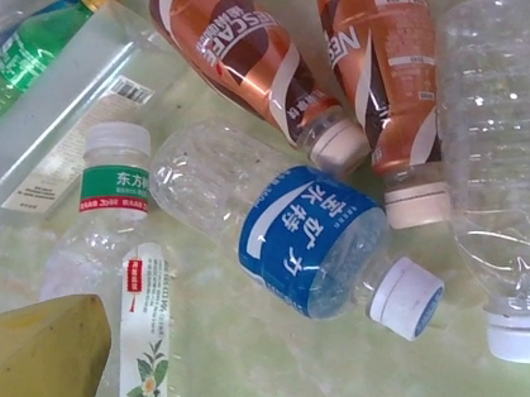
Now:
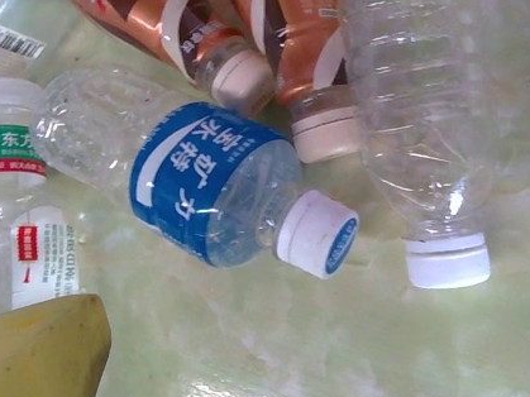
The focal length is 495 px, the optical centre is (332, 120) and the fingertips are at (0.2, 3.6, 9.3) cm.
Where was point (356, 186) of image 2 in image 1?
[438, 253]
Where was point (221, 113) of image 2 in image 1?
[323, 178]
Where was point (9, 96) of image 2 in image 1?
[123, 139]
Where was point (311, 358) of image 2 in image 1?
out of view
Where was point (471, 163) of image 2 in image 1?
out of view
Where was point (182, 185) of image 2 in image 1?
[292, 244]
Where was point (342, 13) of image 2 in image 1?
[441, 99]
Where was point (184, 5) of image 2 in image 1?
[291, 75]
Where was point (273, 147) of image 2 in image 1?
[371, 215]
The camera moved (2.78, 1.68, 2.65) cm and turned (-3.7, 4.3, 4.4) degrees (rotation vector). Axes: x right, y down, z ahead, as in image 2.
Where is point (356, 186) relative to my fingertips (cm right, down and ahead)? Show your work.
Same point in image 1: (438, 253)
Lens distortion: small
Without the rotation = (438, 253) rotated by (3.7, -4.3, -4.4) degrees = (407, 211)
Shift in x = 407 − 356 = 51 px
Pixels from centre = 407 − 332 = 75 px
Depth = (focal length × move right − pixels from centre × move ahead) / shift = (495 × 2.78 − 75 × 2.65) / 51 = (1376.1 − 198.75) / 51 = 1177.35 / 51 = 23.1 cm
Right of the camera = (x − centre x) × depth / focal length = (356 − 332) × 23.1 / 495 = 1.1 cm
Down from the camera = (y − centre y) × depth / focal length = (186 − 120) × 23.1 / 495 = 3.1 cm
Offset = (right, down, depth) − fingertips = (1.1, 3.1, 23.1) − (0.2, 3.6, 9.3) = (0.9, -0.5, 13.8) cm
Between the fingers? no
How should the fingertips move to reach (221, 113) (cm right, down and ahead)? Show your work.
Same point in image 1: (323, 178)
Lens distortion: small
Without the rotation = (323, 178) rotated by (3.7, -4.3, -4.4) degrees = (289, 148)
Shift in x = 289 − 221 = 68 px
Pixels from centre = 289 − 332 = -43 px
Depth = (focal length × move right − pixels from centre × move ahead) / shift = (495 × 2.78 − (-43) × 2.65) / 68 = (1376.1 − (-113.95)) / 68 = 1490.05 / 68 = 21.9 cm
Right of the camera = (x − centre x) × depth / focal length = (221 − 332) × 21.9 / 495 = -4.9 cm
Down from the camera = (y − centre y) × depth / focal length = (113 − 120) × 21.9 / 495 = -0.3 cm
Offset = (right, down, depth) − fingertips = (-4.9, -0.3, 21.9) − (0.2, 3.6, 9.3) = (-5.1, -3.9, 12.6) cm
Between the fingers? no
